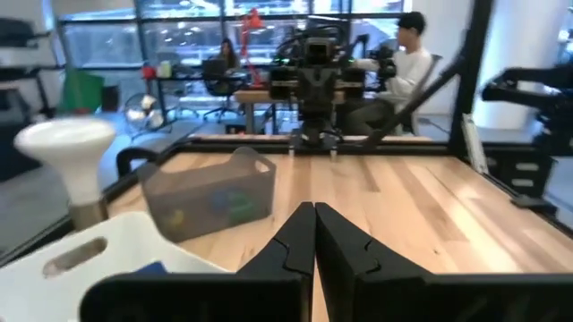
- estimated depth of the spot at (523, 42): 359 centimetres.
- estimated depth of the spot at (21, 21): 329 centimetres.
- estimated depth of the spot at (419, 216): 47 centimetres.
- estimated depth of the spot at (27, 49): 340 centimetres.
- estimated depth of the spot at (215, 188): 40 centimetres.
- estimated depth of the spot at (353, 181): 60 centimetres.
